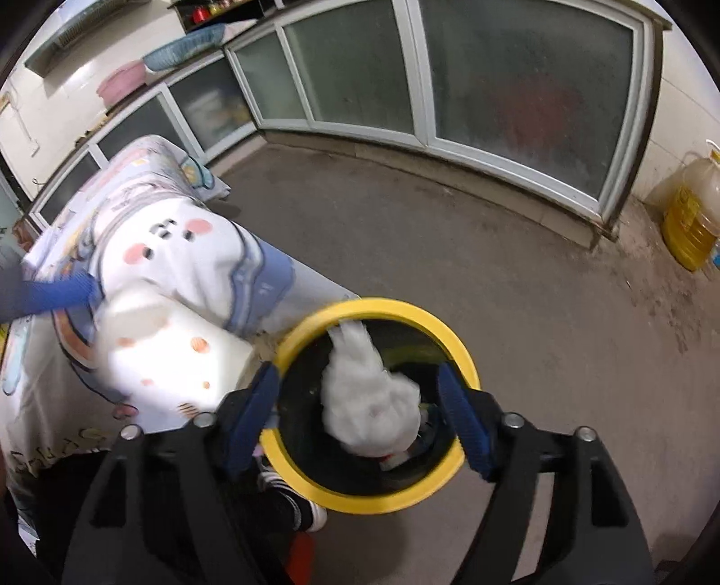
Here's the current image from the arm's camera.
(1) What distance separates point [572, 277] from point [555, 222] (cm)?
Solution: 18.0 cm
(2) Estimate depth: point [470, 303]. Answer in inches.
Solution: 25.2 in
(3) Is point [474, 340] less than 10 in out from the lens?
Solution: no
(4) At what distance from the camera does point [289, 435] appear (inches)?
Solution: 12.8 in
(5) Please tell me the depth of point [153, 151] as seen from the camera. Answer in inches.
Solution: 11.9 in
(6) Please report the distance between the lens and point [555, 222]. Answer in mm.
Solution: 666 mm
